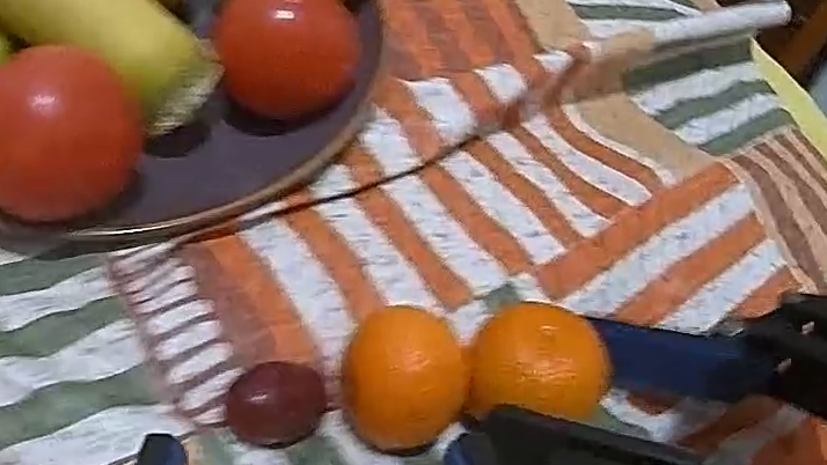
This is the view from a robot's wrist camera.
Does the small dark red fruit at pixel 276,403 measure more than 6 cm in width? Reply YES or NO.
NO
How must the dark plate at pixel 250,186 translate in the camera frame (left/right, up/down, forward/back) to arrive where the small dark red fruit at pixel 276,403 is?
1.0 cm to the right, 5.6 cm down and 4.0 cm back
